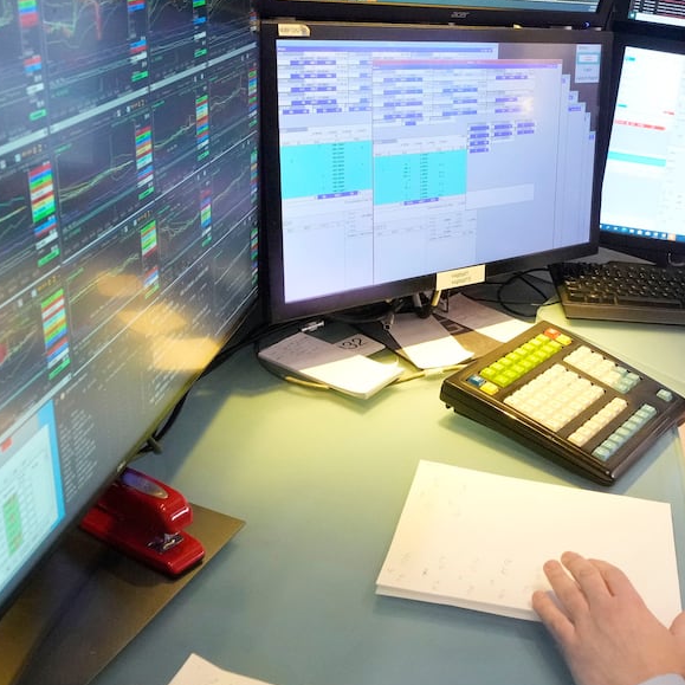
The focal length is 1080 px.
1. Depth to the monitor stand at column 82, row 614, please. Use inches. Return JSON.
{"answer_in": 33.0}
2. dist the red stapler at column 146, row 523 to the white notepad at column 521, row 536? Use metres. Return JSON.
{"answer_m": 0.327}
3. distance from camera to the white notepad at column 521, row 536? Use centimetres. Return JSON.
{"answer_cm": 98.0}
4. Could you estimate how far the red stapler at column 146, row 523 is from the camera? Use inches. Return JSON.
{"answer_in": 35.8}
